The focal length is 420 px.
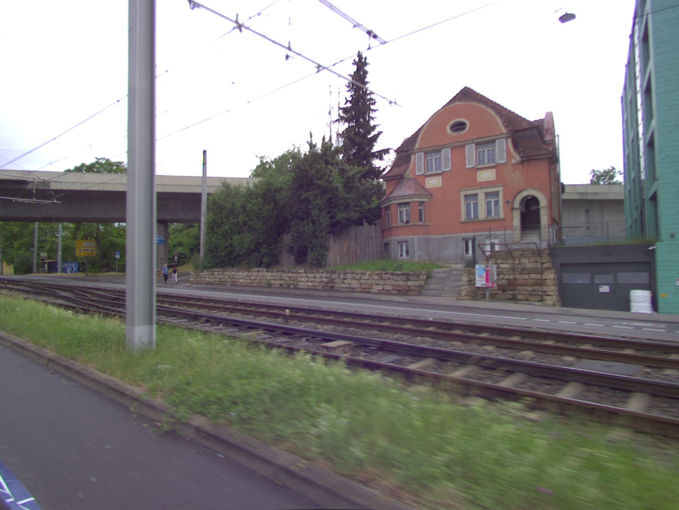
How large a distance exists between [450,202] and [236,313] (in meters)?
19.6

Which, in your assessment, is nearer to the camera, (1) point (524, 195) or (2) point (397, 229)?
(1) point (524, 195)

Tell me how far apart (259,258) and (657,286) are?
2410 cm

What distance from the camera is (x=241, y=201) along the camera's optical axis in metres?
32.4

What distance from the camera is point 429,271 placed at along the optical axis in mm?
24242

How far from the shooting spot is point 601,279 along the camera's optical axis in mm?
21428

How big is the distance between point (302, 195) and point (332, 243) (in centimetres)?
408

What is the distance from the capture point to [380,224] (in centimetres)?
3137

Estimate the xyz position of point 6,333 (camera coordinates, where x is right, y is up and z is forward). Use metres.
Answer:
(-6.43, -1.47, 7.99)

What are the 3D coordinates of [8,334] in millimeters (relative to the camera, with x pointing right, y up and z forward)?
(-6313, -1471, 7893)

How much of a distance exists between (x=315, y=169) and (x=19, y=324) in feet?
69.2

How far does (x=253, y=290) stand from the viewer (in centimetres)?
2761

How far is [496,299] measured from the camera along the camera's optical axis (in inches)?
874

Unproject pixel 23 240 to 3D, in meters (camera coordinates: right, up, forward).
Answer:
(-55.50, 2.49, 72.70)

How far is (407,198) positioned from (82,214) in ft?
117

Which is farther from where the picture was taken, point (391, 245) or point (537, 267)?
point (391, 245)

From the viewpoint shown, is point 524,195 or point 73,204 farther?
point 73,204

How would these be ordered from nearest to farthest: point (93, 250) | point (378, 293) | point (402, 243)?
point (378, 293) < point (402, 243) < point (93, 250)

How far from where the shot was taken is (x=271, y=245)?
3149 cm

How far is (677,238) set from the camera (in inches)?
751

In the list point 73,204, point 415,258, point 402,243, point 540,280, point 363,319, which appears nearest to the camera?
point 363,319

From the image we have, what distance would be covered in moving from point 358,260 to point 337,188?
18.2 ft

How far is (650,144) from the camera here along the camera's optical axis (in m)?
23.4
